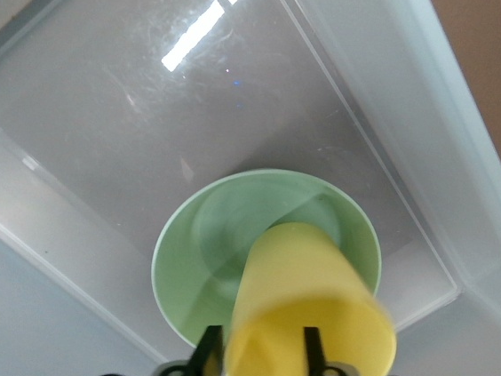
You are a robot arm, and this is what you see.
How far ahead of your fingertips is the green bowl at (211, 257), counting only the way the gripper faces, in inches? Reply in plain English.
The gripper's remaining advance to be level with the green bowl at (211, 257) is 2.5 inches.
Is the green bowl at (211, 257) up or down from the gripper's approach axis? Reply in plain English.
For pointing at the green bowl at (211, 257), the required vertical shift in the gripper's own frame is up.
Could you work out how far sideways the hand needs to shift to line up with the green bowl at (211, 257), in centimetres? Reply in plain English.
In the left-right direction, the green bowl at (211, 257) is displaced from the claw by 3.7 centimetres to the left.
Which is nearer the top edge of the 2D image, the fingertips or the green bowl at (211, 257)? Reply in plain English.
The green bowl at (211, 257) is nearer the top of the 2D image than the fingertips.
